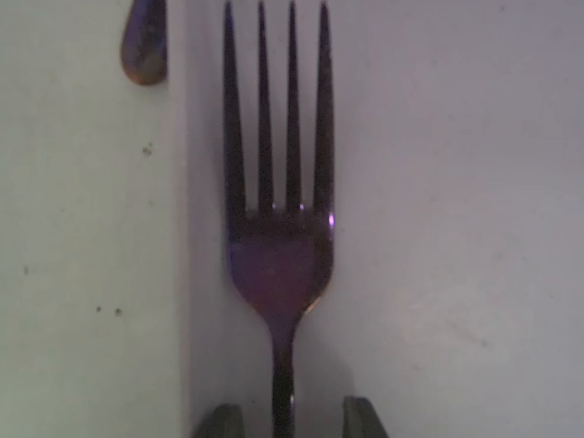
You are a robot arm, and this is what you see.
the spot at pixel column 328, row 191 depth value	9 centimetres
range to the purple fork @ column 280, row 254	9 centimetres
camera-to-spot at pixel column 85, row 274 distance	9 centimetres
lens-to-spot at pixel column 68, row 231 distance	9 centimetres
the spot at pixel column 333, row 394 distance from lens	10 centimetres
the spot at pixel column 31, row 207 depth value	8 centimetres
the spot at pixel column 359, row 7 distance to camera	8 centimetres
